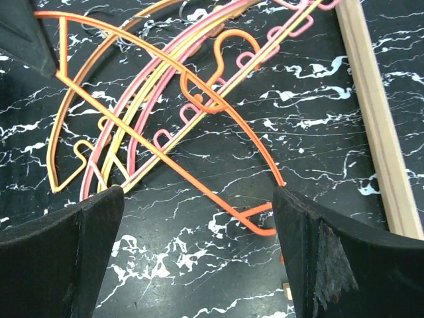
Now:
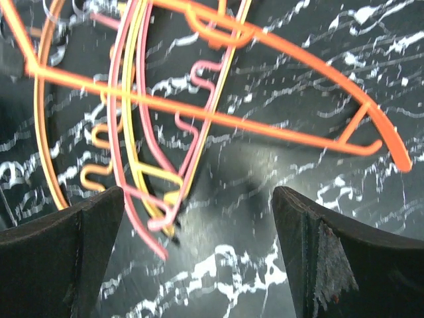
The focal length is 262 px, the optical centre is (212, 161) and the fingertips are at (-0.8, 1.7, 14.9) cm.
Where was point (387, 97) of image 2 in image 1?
[286, 158]
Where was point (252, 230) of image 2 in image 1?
[155, 229]
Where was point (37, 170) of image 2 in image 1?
[14, 136]
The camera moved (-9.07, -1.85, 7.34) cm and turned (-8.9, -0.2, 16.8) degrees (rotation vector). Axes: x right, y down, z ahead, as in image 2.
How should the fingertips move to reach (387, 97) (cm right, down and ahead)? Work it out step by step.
Match in image 1: (286, 158)
Lens distortion: small
With the camera's turn undone = (286, 158) rotated by (8.9, 0.2, -16.8) degrees = (278, 95)
Shift in x = 278 - 387 = -109 px
Pixels from centre = 278 - 212 = 66 px
Depth = (focal length · move right - pixels from centre · move ahead) / shift = (262 · (-9.07) - 66 · 7.34) / (-109) = (-2376.34 - 484.44) / (-109) = -2860.78 / (-109) = 26.2 cm
Right of the camera ≈ 17.8 cm
Down from the camera ≈ -6.5 cm
From the fingertips = (right, down, depth) - fingertips = (17.8, -6.5, 26.2) - (-0.8, 1.7, 14.9) = (18.6, -8.2, 11.3) cm
Between the fingers? no
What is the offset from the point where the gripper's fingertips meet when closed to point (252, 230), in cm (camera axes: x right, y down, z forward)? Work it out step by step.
Match in image 1: (155, 229)
Lens distortion: small
With the camera's turn undone = (155, 229) rotated by (8.9, 0.2, -16.8) degrees = (173, 200)
Shift in x = 173 - 252 = -79 px
Pixels from centre = 173 - 212 = -39 px
Depth = (focal length · move right - pixels from centre · move ahead) / shift = (262 · (-9.07) - (-39) · 7.34) / (-79) = (-2376.34 - (-286.26)) / (-79) = -2090.08 / (-79) = 26.5 cm
Right of the camera = (x - centre x) · depth / focal length = (252 - 212) · 26.5 / 262 = 4.0 cm
Down from the camera = (y - centre y) · depth / focal length = (230 - 161) · 26.5 / 262 = 7.0 cm
From the fingertips = (right, down, depth) - fingertips = (4.0, 7.0, 26.5) - (-0.8, 1.7, 14.9) = (4.8, 5.3, 11.6) cm
Between the fingers? no
